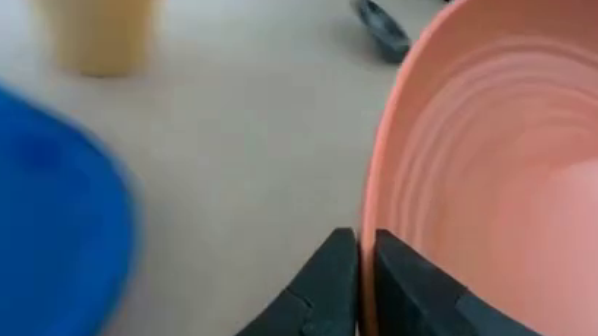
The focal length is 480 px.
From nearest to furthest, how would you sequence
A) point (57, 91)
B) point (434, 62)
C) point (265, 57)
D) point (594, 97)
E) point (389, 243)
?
point (389, 243), point (434, 62), point (594, 97), point (57, 91), point (265, 57)

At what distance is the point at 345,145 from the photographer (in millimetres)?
310

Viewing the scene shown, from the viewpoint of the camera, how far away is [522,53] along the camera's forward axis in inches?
6.37

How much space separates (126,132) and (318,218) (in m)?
0.118

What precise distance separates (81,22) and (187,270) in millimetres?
134

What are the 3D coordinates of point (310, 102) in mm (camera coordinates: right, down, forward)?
(8, -44, 319)

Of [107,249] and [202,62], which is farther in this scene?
[202,62]

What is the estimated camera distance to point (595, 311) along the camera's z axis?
15.2 centimetres

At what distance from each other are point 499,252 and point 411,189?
0.132 ft

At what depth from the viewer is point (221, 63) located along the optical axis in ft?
1.029

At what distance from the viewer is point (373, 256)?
0.092 metres

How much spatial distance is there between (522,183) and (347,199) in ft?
0.450

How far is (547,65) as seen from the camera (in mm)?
166

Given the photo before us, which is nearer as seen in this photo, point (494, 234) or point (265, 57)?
point (494, 234)

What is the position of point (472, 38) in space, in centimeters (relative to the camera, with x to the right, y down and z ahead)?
(5.6, -4.2, 14.9)

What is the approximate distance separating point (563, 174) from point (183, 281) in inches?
6.85

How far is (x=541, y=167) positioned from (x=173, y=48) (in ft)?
0.762

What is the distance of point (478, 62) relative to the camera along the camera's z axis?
154 mm

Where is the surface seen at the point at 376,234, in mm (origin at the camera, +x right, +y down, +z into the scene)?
(16, 14, 99)

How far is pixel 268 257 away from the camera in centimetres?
25.3

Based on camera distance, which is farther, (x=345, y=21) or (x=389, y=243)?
(x=345, y=21)

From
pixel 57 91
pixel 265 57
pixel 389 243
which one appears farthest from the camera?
pixel 265 57

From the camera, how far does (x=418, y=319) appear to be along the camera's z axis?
0.217 ft
